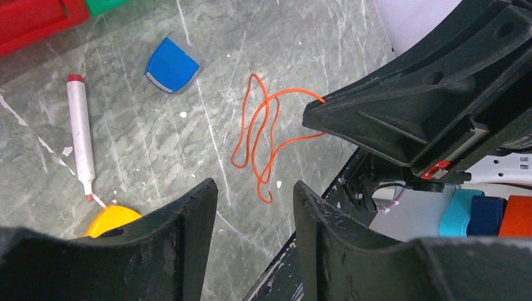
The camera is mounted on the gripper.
Is the right half of the image free of the part of the red bin at <34, 19>?
Answer: Yes
If you ran np.fliplr on the photo, which side would the red bin at <34, 19> appear on, right or left?
Answer: Right
Coming at the yellow block at <117, 216> from the side nearest the gripper: is that from the left or right in the image?
Answer: Right
